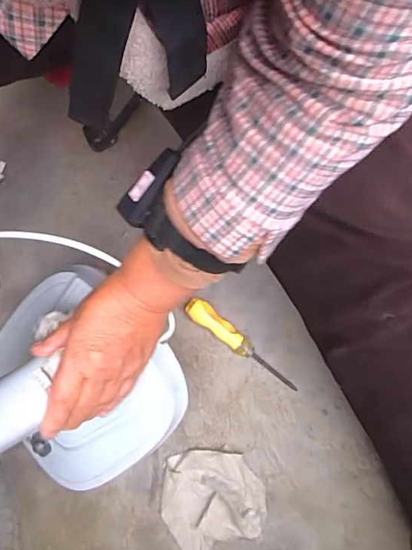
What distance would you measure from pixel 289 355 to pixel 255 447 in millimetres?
128

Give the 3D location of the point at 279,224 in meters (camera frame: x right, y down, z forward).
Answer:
(0.050, -0.035, 0.305)

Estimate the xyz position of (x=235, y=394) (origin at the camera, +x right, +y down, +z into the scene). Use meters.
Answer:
(0.038, 0.160, 0.601)

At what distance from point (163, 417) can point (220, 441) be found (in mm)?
172

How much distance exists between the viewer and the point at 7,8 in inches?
9.88

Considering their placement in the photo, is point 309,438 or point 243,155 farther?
point 309,438

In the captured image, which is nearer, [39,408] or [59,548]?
[39,408]

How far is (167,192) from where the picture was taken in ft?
1.040

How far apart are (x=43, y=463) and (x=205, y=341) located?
0.827 ft

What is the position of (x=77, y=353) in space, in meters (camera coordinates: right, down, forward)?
(-0.102, 0.062, 0.345)

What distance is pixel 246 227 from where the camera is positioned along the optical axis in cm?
29.5

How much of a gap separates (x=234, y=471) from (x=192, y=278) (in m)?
0.341

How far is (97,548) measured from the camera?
1.799 ft

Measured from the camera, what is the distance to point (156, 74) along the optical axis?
0.301 m

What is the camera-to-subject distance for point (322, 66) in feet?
0.741

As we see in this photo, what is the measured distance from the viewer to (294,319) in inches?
24.90

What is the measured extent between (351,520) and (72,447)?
36.9cm

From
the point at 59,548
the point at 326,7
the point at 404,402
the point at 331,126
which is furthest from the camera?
the point at 59,548

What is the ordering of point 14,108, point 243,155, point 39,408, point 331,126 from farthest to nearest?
point 14,108 → point 39,408 → point 243,155 → point 331,126

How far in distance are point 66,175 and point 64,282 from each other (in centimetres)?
25.1

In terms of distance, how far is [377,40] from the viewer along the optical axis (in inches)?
8.17

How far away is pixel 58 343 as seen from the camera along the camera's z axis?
0.374m

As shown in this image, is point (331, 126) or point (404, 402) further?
point (404, 402)
